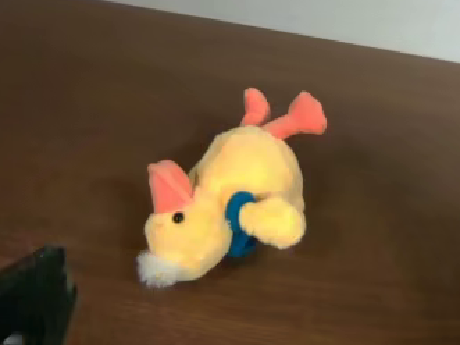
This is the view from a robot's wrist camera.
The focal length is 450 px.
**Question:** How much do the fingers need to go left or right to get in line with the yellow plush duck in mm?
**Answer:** left by 35

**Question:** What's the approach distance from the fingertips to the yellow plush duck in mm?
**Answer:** 145

